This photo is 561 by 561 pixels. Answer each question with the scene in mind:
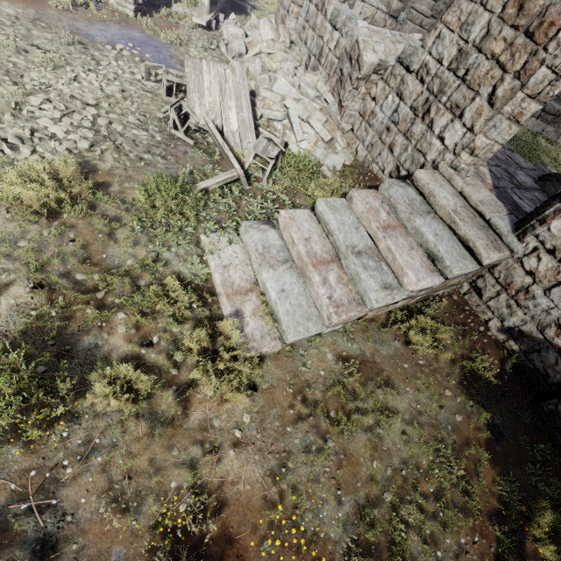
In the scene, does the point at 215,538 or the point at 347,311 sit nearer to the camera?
the point at 215,538

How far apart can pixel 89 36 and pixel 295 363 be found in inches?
386

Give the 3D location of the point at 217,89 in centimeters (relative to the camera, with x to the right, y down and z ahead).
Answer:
(-151, -460, 676)

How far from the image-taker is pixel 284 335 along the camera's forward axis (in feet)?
14.5

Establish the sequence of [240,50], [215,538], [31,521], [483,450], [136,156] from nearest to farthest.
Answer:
[31,521], [215,538], [483,450], [136,156], [240,50]

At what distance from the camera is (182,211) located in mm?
5062

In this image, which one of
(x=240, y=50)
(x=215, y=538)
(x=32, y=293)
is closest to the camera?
(x=215, y=538)

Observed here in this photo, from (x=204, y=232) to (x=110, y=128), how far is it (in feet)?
10.3

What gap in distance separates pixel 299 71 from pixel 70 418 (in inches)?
411

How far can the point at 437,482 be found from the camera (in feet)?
13.6

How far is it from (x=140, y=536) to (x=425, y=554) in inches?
142

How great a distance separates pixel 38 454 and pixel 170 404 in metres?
1.33

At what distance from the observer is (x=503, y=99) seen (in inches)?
202

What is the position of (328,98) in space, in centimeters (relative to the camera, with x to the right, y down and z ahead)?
(141, -539, 830)

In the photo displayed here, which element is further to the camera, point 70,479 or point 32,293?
point 32,293

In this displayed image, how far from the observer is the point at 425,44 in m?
6.19

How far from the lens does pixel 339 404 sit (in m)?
4.34

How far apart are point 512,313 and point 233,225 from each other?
570 centimetres

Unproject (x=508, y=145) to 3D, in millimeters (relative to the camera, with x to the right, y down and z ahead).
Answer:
(7664, -4516, 9414)

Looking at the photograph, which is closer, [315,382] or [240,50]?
[315,382]

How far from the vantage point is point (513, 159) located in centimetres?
866

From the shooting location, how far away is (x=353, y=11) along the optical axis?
8.47 meters

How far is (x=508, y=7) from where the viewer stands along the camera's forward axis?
491 centimetres
